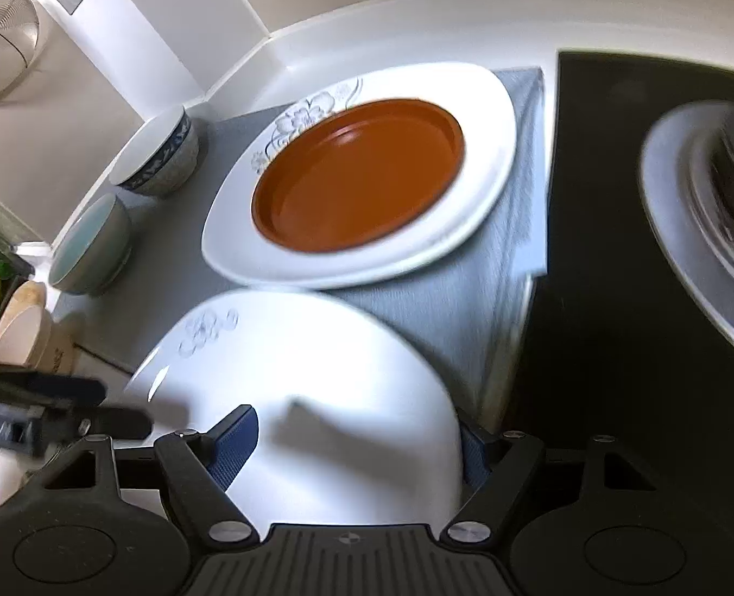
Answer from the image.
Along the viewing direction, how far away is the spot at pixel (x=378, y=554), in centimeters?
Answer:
5.0 centimeters
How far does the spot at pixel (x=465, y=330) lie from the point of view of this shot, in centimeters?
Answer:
17.3 centimeters
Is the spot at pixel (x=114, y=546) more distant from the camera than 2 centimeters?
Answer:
yes
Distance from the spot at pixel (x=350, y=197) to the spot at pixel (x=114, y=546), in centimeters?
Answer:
23.2 centimeters
